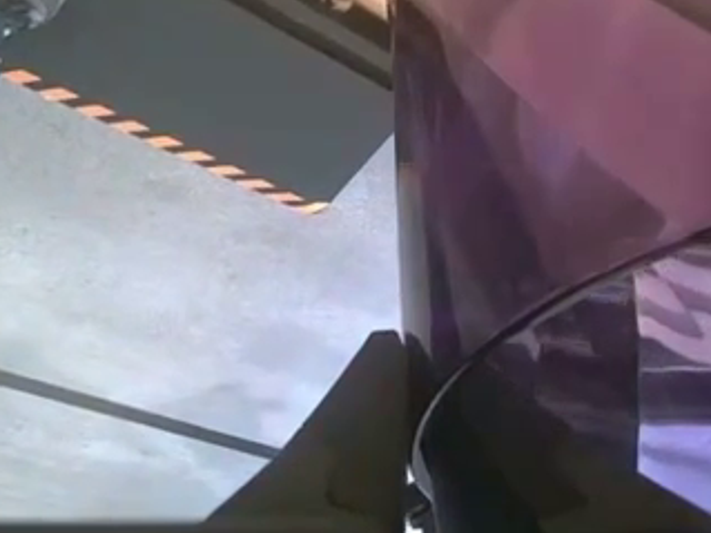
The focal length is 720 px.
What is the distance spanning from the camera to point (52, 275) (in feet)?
4.45

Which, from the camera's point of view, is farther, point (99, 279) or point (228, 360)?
point (228, 360)

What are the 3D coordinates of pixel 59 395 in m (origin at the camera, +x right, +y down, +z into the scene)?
(-0.673, 0.292, 1.653)

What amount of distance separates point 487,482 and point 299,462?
0.060 ft

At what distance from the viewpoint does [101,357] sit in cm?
155.8

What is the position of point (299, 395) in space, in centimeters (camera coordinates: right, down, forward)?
(-12.9, 29.8, 169.5)

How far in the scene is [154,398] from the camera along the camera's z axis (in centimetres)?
167.9

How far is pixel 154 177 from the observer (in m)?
1.19

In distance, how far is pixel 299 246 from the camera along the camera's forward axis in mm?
1330

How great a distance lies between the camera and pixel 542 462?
0.07 meters

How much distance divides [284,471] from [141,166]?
1171 mm

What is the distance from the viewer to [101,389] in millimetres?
1645

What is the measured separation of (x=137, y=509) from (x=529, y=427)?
7.273 ft

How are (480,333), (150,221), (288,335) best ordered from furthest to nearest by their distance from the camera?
(288,335), (150,221), (480,333)

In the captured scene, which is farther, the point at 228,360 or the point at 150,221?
the point at 228,360

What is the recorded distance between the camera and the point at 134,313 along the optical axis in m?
1.45

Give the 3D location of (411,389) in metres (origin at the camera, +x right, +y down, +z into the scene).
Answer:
(0.007, 0.014, 0.086)

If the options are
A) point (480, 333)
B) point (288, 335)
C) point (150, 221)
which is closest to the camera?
point (480, 333)

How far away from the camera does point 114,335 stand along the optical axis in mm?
1500

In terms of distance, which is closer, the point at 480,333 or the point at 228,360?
the point at 480,333

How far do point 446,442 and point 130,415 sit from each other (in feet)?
5.73

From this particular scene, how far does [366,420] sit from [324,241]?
1251 mm
